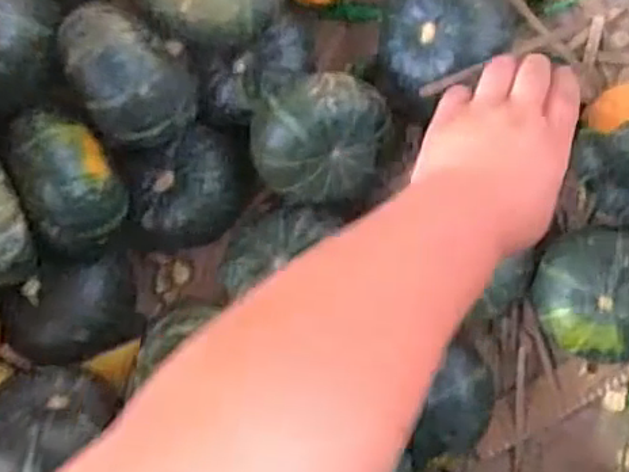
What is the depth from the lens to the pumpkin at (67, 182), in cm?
50.0
